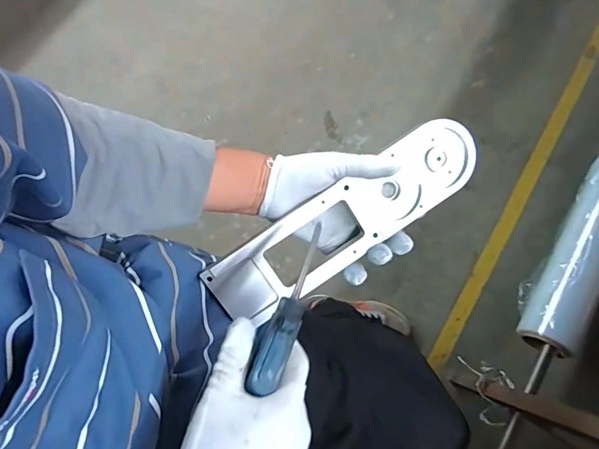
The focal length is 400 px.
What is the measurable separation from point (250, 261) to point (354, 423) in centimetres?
21.1

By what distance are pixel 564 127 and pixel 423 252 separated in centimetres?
49.0

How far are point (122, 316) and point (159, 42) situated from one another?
3.654ft

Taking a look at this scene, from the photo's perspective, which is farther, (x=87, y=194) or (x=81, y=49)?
(x=81, y=49)

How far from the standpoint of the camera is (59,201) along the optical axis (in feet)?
0.847

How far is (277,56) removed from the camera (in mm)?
1127

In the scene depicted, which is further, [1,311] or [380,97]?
[380,97]

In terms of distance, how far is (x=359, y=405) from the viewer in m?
0.420

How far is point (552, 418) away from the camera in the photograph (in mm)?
547

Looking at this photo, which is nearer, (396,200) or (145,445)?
(145,445)

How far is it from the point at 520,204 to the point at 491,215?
7.9 cm

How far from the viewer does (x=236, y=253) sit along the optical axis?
0.393 metres

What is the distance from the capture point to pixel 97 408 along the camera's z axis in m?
0.270

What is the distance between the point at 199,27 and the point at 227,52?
0.421 ft

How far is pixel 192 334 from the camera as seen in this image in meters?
0.370

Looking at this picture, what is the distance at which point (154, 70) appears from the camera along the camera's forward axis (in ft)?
3.826

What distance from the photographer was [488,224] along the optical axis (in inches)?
37.36

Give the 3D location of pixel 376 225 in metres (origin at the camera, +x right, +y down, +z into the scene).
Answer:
(0.081, 0.001, 0.414)

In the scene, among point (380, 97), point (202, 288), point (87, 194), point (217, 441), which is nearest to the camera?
point (217, 441)

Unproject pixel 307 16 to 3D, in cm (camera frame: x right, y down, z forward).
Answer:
(2.4, -59.8, 113.3)

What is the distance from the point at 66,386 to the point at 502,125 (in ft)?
3.543

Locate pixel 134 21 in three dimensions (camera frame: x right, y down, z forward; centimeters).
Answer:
(-50.1, -61.7, 119.9)

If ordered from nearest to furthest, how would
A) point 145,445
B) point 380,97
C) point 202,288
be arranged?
1. point 145,445
2. point 202,288
3. point 380,97
